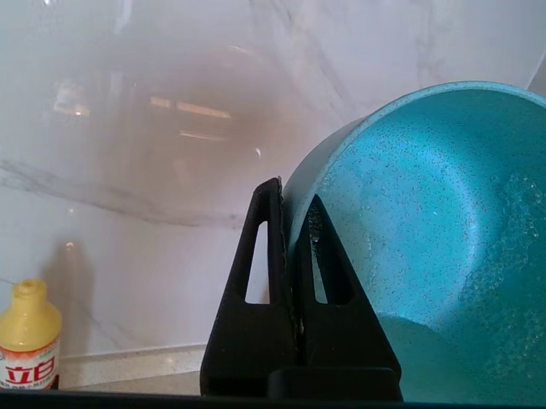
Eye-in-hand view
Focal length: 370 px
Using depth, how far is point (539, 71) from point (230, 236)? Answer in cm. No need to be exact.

Approximately 59 centimeters

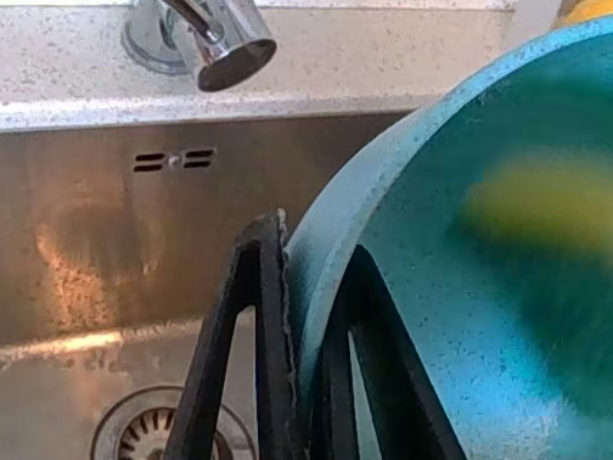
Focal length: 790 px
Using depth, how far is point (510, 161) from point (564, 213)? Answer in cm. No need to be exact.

Approximately 2 centimeters

